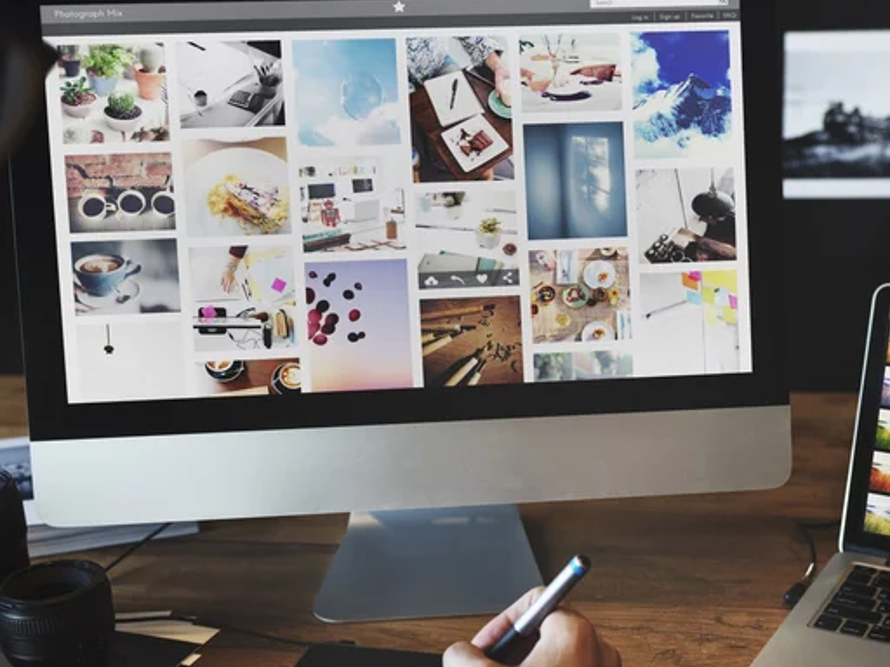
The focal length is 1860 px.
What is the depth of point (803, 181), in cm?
180.4
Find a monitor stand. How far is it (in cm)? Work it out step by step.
Location: (428, 565)
Opposite edges: (324, 581), (531, 549)
Size in the image = sqrt((531 - 324)^2 + (581 - 549)^2) = 209 px
Physical size ≈ 16.0 cm
Distance from the camera = focal length * physical size / size in the image = 1860 * 16.0 / 209 = 142.4 cm
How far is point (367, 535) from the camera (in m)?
1.472
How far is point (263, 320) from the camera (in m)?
1.328
